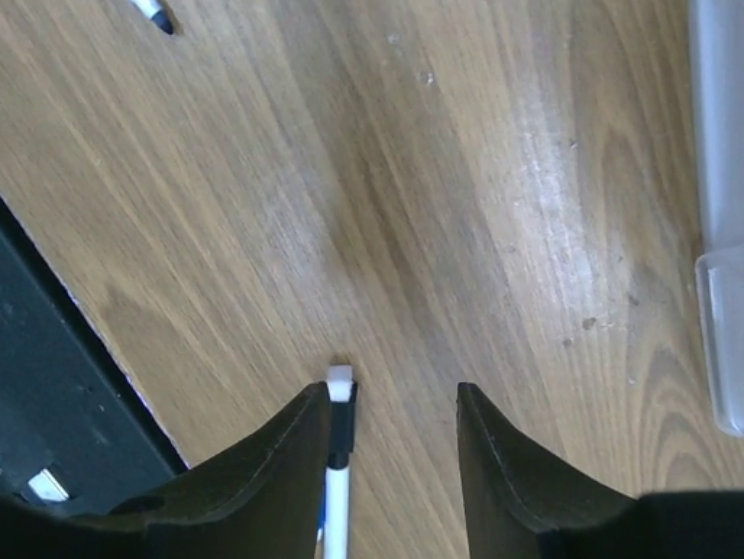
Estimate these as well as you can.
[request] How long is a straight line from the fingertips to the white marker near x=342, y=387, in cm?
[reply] 5.2
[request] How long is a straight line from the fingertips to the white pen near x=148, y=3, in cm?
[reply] 12.3
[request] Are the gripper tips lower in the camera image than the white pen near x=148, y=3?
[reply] yes
